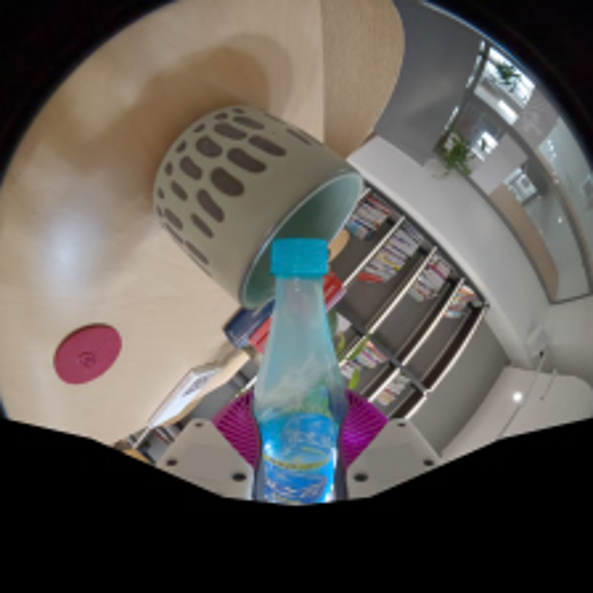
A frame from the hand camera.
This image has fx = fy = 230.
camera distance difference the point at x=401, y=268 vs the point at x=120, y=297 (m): 2.0
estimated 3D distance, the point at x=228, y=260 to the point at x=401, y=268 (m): 2.3
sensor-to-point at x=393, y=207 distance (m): 1.9
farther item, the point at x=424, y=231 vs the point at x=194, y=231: point at x=424, y=231
